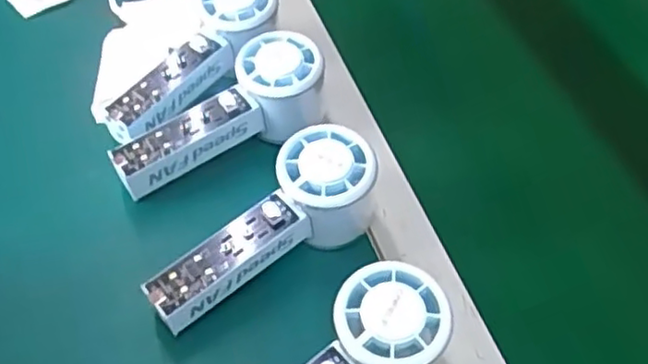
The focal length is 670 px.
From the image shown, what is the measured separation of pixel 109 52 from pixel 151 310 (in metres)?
0.215

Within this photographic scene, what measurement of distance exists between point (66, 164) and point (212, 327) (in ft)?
0.555

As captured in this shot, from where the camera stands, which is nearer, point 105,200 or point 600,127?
point 105,200

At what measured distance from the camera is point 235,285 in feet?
1.258

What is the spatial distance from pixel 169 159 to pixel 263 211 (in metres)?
0.081

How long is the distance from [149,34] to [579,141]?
2.715 ft

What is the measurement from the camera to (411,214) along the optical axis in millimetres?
437

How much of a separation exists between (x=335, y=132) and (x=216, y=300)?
121 mm

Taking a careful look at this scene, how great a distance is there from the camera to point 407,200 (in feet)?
1.446

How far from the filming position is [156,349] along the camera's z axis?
1.253 feet

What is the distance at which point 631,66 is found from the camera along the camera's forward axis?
100.5 cm

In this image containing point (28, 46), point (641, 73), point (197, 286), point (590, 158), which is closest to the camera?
point (197, 286)

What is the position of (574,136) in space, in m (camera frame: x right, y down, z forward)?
(0.417, -0.076, 1.112)

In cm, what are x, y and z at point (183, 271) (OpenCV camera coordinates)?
(-7.8, 4.9, 37.0)

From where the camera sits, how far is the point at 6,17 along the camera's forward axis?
543 mm

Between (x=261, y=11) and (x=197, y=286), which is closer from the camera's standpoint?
(x=197, y=286)

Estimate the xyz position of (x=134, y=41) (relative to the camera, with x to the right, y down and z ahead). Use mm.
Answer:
(-146, -108, 513)

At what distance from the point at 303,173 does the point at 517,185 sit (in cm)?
89.5

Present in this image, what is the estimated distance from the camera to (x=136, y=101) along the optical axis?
445mm

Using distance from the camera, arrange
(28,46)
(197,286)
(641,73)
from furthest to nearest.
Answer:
(641,73) > (28,46) > (197,286)

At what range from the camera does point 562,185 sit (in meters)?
1.185

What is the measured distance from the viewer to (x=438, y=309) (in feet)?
1.098

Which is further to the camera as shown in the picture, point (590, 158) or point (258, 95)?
point (590, 158)
